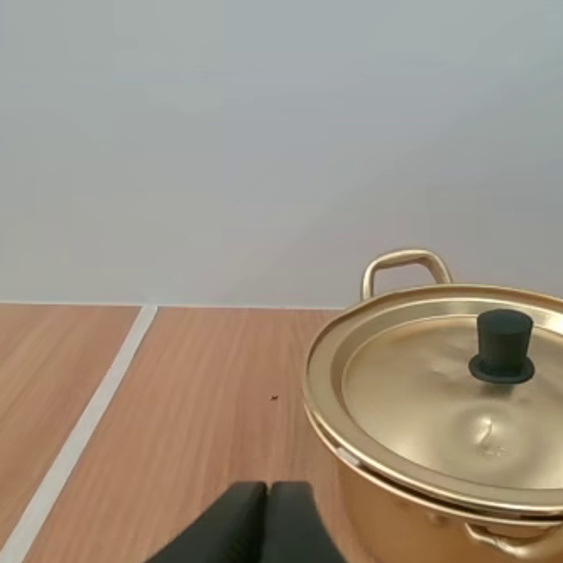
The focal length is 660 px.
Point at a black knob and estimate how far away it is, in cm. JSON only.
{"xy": [502, 345], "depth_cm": 27.1}
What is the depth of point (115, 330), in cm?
46.9
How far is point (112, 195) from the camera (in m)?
0.458
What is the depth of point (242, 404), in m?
0.393
